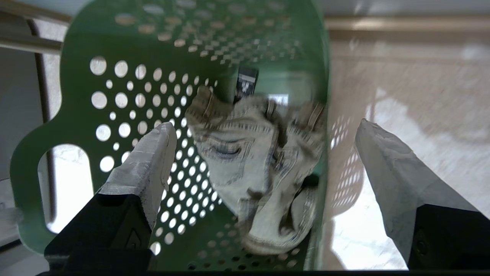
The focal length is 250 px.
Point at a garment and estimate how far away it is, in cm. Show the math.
Position in the image: (259, 136)
Endpoints: (240, 234), (259, 96)
Size in pixels = sqrt((259 - 240)^2 + (234 - 96)^2) = 139 px
Physical size: about 25.8 cm
Distance = focal length * physical size / size in pixels = 250 * 25.8 / 139 = 46.4 cm
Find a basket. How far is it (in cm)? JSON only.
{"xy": [150, 48], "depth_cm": 33.2}
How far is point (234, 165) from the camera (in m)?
0.48
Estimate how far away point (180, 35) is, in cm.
33.4
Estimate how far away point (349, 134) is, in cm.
45.6
